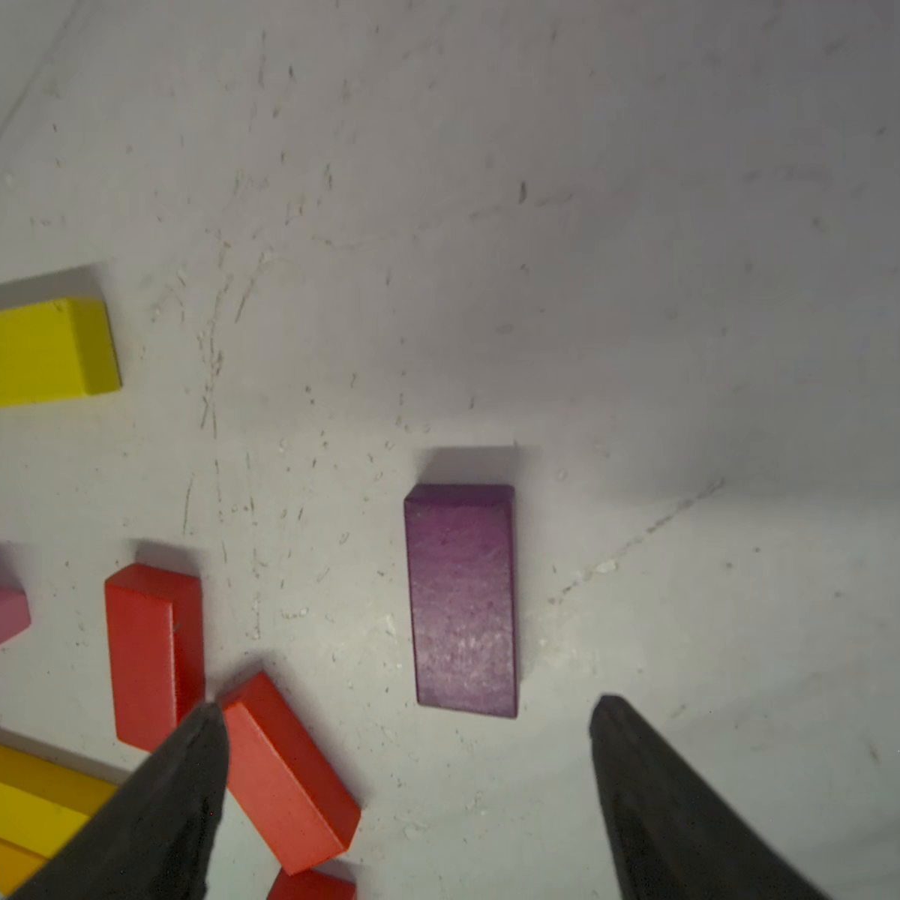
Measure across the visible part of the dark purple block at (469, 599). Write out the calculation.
True size ≈ 2.9 cm
Edge pixels: (409, 601), (515, 599)
Size in the image = √((515 − 409)² + (601 − 599)²) = 106 px
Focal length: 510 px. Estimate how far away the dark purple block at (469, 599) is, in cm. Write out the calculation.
Depth = focal length × true size ÷ size in the image = 510 × 2.9 ÷ 106 = 14.0 cm
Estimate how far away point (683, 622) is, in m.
0.136
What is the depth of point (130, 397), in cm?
17.2
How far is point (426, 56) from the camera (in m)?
0.126
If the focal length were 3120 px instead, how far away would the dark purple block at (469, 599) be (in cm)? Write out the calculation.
Depth = focal length × true size ÷ size in the image = 3120 × 2.9 ÷ 106 = 85.4 cm
